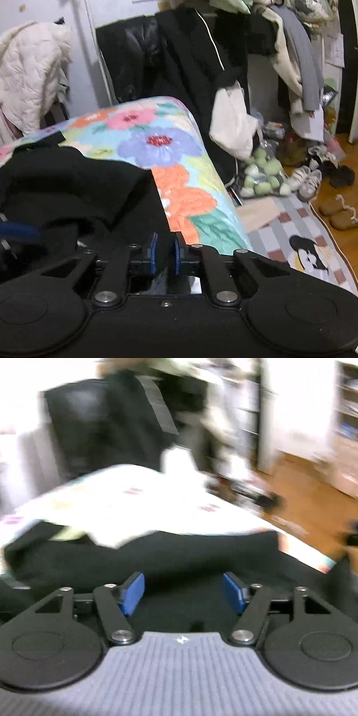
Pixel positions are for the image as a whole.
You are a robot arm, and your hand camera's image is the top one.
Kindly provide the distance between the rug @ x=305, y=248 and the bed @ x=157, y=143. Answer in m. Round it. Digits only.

0.77

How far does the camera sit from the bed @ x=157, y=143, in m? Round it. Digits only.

0.36

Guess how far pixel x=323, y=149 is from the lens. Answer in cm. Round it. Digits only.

119

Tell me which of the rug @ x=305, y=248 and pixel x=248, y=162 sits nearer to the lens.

rug @ x=305, y=248

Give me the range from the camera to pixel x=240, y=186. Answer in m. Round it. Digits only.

1.00

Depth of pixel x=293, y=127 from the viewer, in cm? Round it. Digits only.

117

